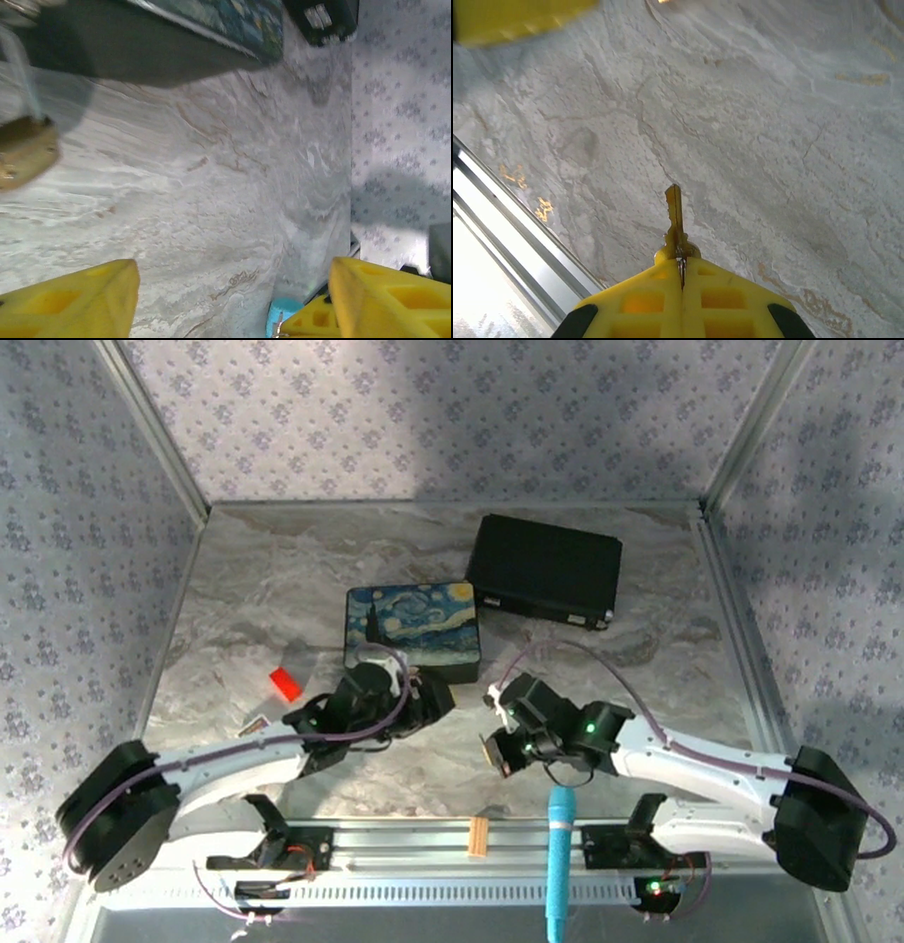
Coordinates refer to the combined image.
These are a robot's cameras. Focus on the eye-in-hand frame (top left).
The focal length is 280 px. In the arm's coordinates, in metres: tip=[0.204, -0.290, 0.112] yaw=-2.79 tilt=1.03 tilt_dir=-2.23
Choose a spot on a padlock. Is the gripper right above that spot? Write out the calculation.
Padlock: pixel (24, 151)
Where the gripper would land: (87, 235)
Error right in the picture ≈ -0.038 m
Error up in the picture ≈ 0.043 m
Picture right, in the arm's axes = (cos(yaw), sin(yaw)) = (cos(-2.79), sin(-2.79)) = (-0.939, -0.344)
Picture up, in the arm's axes = (-sin(yaw), cos(yaw)) = (0.344, -0.939)
Move = error right × picture right + error up × picture up = -0.038 × (-0.939, -0.344) + 0.043 × (0.344, -0.939) = (0.050, -0.027) m
Target = tip + move = (0.204, -0.290) + (0.050, -0.027) = (0.254, -0.317) m
Distance to move = √(0.050² + (-0.027)²) = 0.057 m
Lined up (within 0.02 m)? 0.057 ≥ 0.02, so no
